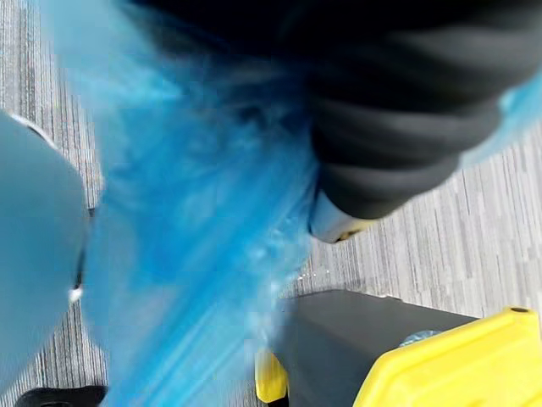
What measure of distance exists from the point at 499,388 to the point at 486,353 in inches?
1.59

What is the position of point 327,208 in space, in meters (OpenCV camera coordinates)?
(0.013, -0.001, 0.066)

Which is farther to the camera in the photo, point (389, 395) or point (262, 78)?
point (389, 395)

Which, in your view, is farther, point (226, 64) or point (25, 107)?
point (25, 107)

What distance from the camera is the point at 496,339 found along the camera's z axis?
293mm

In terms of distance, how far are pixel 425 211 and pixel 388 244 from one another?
0.673 feet

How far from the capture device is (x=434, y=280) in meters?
0.865

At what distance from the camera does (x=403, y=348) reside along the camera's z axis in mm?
266

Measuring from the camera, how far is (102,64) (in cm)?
8.8

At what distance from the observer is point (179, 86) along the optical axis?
0.080 m

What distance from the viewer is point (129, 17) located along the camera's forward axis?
73 millimetres

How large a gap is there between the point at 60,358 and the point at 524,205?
165.6 cm

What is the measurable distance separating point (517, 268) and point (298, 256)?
1.400m

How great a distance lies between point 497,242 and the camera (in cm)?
102.1

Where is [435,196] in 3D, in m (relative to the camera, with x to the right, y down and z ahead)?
(0.553, -0.054, 0.900)

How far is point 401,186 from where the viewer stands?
5.3 centimetres

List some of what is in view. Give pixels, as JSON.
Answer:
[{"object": "bag", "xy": [196, 253]}]

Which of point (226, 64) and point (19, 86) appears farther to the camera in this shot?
point (19, 86)
